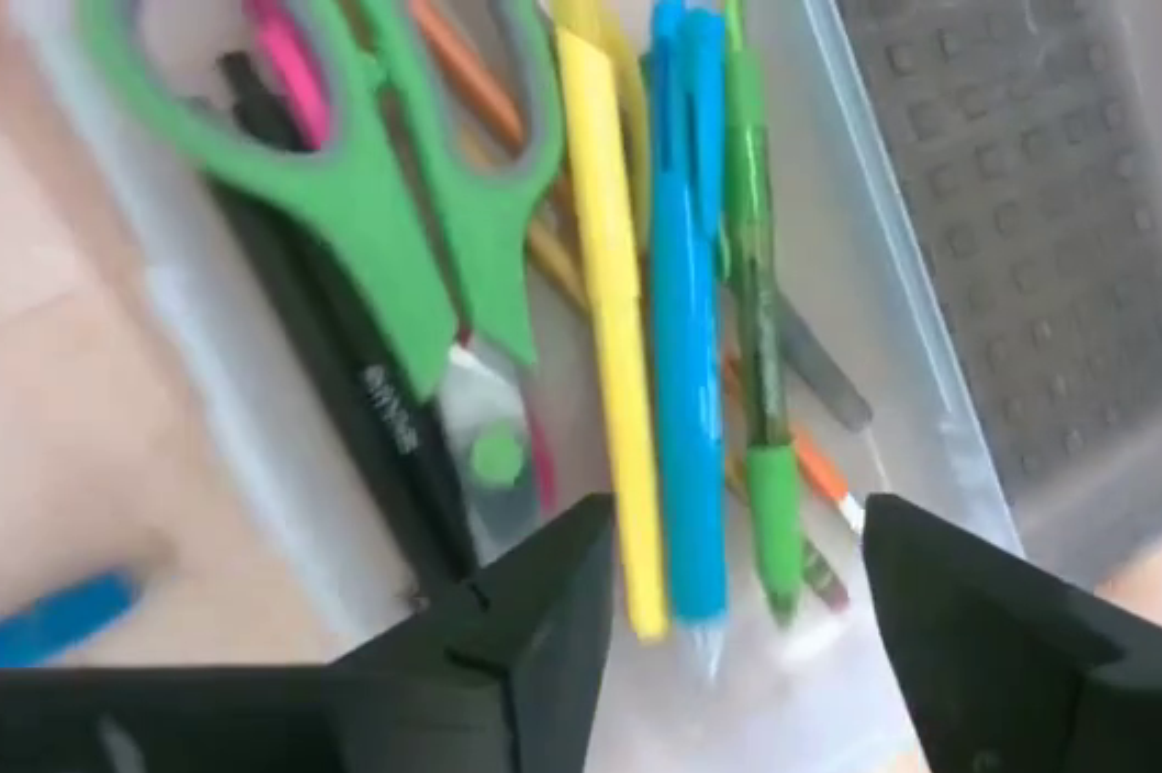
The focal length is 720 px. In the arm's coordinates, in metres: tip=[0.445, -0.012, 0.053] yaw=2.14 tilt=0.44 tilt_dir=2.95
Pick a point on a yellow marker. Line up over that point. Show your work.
Yellow marker: pixel (607, 330)
Spot straight below the gripper: (658, 477)
Error right in the image ≈ -0.011 m
Error up in the image ≈ 0.031 m
Image right, in the arm's axes = (cos(yaw), sin(yaw)) = (cos(2.14), sin(2.14)) = (-0.539, 0.842)
Image up, in the arm's axes = (-sin(yaw), cos(yaw)) = (-0.842, -0.539)
Move = error right · image right + error up · image up = -0.011 · (-0.539, 0.842) + 0.031 · (-0.842, -0.539) = (-0.020, -0.026) m
Target = tip + move = (0.445, -0.012) + (-0.020, -0.026) = (0.425, -0.038) m
Length of the move = √((-0.020)² + (-0.026)²) = 0.033 m
Lined up to begin with (within 0.02 m)? 0.033 ≥ 0.02, so no
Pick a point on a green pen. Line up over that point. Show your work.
Green pen: pixel (754, 330)
Spot straight below the gripper: (658, 477)
Error right in the image ≈ 0.022 m
Error up in the image ≈ 0.032 m
Image right, in the arm's axes = (cos(yaw), sin(yaw)) = (cos(2.14), sin(2.14)) = (-0.539, 0.842)
Image up, in the arm's axes = (-sin(yaw), cos(yaw)) = (-0.842, -0.539)
Move = error right · image right + error up · image up = 0.022 · (-0.539, 0.842) + 0.032 · (-0.842, -0.539) = (-0.039, 0.001) m
Target = tip + move = (0.445, -0.012) + (-0.039, 0.001) = (0.406, -0.011) m
Length of the move = √((-0.039)² + 0.001²) = 0.039 m
Lined up to begin with (within 0.02 m)? 0.039 ≥ 0.02, so no
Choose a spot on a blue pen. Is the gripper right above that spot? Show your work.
Blue pen: pixel (684, 308)
Spot straight below the gripper: (658, 477)
Error right in the image ≈ 0.005 m
Error up in the image ≈ 0.036 m
Image right, in the arm's axes = (cos(yaw), sin(yaw)) = (cos(2.14), sin(2.14)) = (-0.539, 0.842)
Image up, in the arm's axes = (-sin(yaw), cos(yaw)) = (-0.842, -0.539)
Move = error right · image right + error up · image up = 0.005 · (-0.539, 0.842) + 0.036 · (-0.842, -0.539) = (-0.033, -0.015) m
Target = tip + move = (0.445, -0.012) + (-0.033, -0.015) = (0.412, -0.027) m
Length of the move = √((-0.033)² + (-0.015)²) = 0.036 m
Lined up (within 0.02 m)? 0.036 ≥ 0.02, so no
